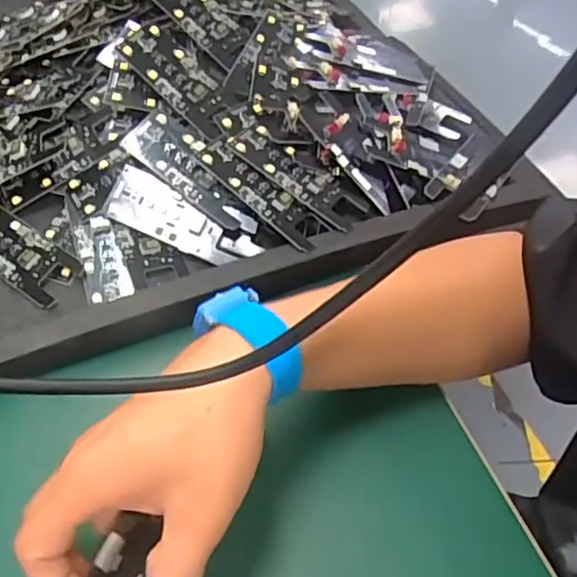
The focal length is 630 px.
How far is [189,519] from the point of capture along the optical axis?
248 mm

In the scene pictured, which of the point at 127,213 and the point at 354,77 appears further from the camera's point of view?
the point at 354,77

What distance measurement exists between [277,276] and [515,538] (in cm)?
19.5

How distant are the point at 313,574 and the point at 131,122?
1.068 ft

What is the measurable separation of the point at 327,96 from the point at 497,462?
82.6cm

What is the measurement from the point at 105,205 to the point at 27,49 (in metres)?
0.185

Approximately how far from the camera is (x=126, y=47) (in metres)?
0.443

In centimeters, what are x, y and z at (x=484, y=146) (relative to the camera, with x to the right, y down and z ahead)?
(15.0, -11.0, 51.5)

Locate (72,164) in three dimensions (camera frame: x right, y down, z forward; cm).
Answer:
(-15.6, -9.0, 44.5)

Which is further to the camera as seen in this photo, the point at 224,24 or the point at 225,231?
the point at 224,24

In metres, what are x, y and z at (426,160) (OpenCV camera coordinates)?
(0.098, -0.093, 0.476)

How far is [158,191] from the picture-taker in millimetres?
428

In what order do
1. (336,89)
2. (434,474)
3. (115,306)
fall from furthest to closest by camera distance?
(336,89) → (115,306) → (434,474)

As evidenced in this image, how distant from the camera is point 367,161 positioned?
0.462 m

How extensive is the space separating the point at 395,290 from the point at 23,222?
26.2 centimetres

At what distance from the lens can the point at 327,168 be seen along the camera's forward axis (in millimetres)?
453

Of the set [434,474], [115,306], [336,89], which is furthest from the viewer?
[336,89]

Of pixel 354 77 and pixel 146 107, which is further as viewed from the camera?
pixel 354 77

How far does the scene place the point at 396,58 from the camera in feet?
1.809

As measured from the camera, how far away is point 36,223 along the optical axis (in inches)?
17.33

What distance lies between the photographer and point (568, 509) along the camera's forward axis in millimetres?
442

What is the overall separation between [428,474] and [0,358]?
0.248 meters

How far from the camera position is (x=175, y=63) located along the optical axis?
1.488 ft
